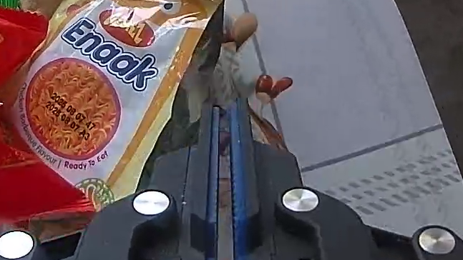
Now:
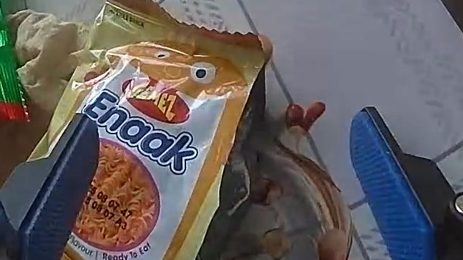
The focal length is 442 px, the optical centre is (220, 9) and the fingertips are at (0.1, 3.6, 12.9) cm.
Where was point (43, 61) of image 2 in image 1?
out of view
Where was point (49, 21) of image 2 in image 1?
out of view
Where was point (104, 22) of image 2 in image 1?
out of view
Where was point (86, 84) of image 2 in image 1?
[69, 14]
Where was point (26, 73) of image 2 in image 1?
out of view
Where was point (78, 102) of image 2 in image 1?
[60, 28]
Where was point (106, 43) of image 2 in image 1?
out of view
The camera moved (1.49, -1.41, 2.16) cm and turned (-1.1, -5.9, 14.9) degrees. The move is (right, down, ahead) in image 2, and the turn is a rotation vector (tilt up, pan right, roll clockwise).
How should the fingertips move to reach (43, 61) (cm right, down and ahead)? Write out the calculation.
Same point in image 1: out of view, so can't triangulate
Depth by eye ≈ 16.7 cm
Right of the camera ≈ -7.1 cm
Down from the camera ≈ 2.1 cm
From the fingertips = (right, down, depth) − fingertips = (-7.1, 2.1, 16.7) − (0.1, 3.6, 12.9) = (-7.2, -1.5, 3.8) cm
Would the fingertips close on that exact spot? no
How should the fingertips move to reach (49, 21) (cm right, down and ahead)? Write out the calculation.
Same point in image 1: out of view, so can't triangulate
Depth by eye ≈ 17.6 cm
Right of the camera ≈ -7.2 cm
Down from the camera ≈ 0.5 cm
From the fingertips = (right, down, depth) − fingertips = (-7.2, 0.5, 17.6) − (0.1, 3.6, 12.9) = (-7.3, -3.1, 4.7) cm
Would the fingertips close on that exact spot? no
